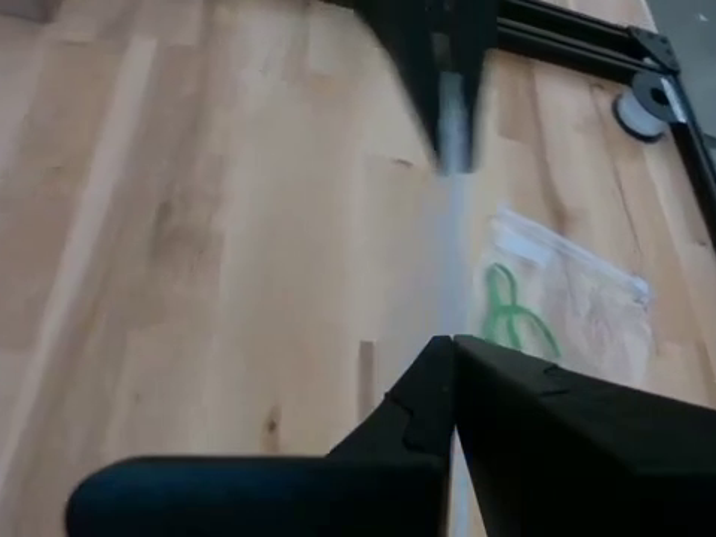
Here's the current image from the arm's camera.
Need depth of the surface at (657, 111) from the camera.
Around 47.2 cm.
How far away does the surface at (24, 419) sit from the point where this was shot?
About 25.7 cm from the camera.
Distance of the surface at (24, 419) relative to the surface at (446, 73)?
They're about 26.4 cm apart.
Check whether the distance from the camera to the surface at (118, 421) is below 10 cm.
no
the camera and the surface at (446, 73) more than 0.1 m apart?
yes
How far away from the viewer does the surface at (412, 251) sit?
The camera is 35.7 cm from the surface at (412, 251).
